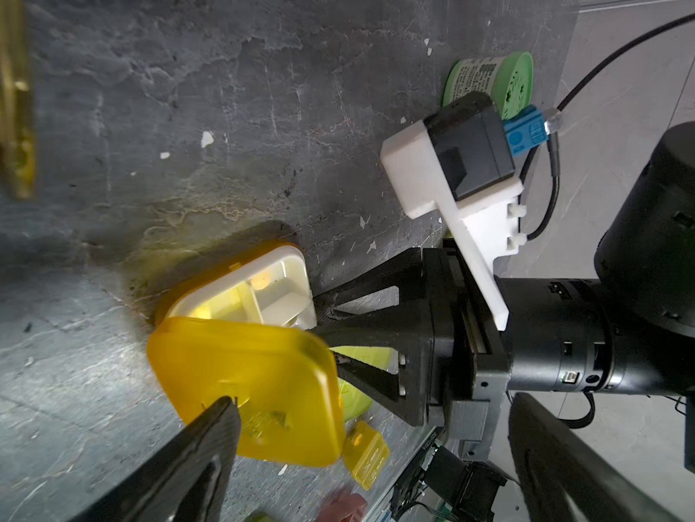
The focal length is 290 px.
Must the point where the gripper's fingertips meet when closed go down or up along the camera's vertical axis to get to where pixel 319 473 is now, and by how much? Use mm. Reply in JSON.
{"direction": "down", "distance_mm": 126}

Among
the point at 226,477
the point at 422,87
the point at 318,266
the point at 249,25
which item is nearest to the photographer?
the point at 226,477

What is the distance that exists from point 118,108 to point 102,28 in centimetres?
2.0

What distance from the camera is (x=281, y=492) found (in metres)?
0.231

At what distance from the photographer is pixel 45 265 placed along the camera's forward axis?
0.100 metres

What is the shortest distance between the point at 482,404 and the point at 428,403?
3.0cm

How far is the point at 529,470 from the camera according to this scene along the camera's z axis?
0.267 feet

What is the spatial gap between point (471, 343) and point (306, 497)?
0.230 m

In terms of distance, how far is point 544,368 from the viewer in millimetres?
128

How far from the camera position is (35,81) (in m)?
0.086

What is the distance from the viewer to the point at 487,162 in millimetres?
98

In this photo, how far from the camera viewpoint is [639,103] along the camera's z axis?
45.6 cm

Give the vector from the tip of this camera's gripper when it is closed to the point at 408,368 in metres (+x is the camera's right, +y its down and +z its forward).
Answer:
(0.019, -0.001, 0.035)

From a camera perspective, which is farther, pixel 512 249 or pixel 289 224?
pixel 289 224

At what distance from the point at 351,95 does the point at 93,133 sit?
0.383 ft

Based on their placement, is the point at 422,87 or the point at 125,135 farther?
the point at 422,87

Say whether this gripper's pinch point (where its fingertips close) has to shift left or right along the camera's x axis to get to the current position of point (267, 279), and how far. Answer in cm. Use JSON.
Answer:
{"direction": "left", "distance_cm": 4.6}

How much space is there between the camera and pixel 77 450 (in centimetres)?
12.4

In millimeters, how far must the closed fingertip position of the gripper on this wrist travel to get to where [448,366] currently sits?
47

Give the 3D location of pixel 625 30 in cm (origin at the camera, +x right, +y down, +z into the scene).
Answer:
(48.5, -37.6, 44.9)

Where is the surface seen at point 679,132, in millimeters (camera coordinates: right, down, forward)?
(120, -43, 93)

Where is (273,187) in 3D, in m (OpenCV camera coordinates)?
(-0.036, -0.034, 0.147)

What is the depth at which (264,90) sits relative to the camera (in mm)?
129

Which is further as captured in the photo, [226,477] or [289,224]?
[289,224]

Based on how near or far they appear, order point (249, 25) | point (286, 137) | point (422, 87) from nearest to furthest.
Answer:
point (249, 25), point (286, 137), point (422, 87)

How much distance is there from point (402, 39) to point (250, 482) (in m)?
0.285

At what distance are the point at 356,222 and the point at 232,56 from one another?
11.0 centimetres
